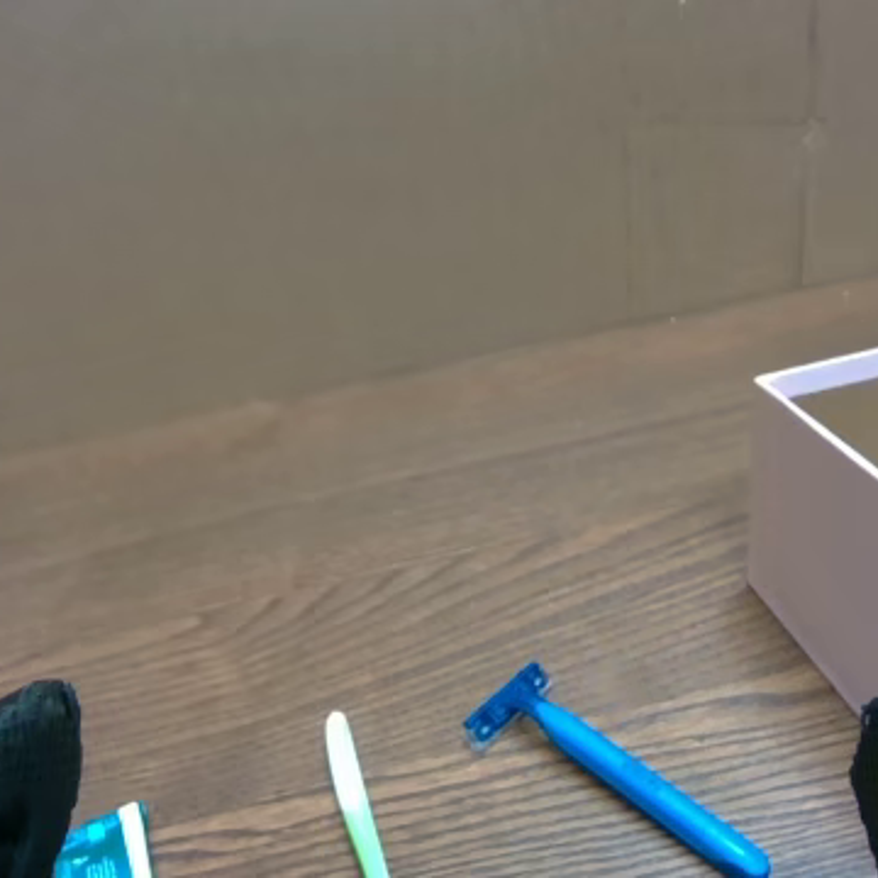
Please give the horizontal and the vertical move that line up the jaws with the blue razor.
right: 6.8 cm, then down: 14.6 cm

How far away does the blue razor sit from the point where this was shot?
25.1 cm

